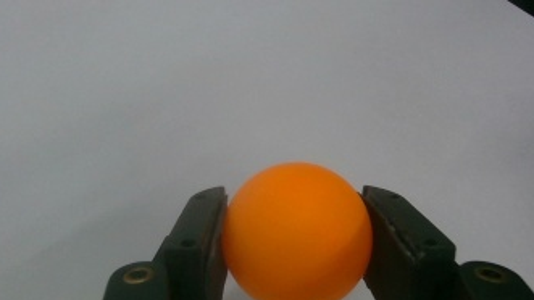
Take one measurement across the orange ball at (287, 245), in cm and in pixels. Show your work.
Actual size ≈ 3.5 cm
Opposite edges: (244, 289), (349, 184)
Apparent size = sqrt((349 - 244)^2 + (289 - 184)^2) = 148 px
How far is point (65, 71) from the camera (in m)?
0.184
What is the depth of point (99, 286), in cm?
13.5
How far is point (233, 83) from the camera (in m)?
0.207
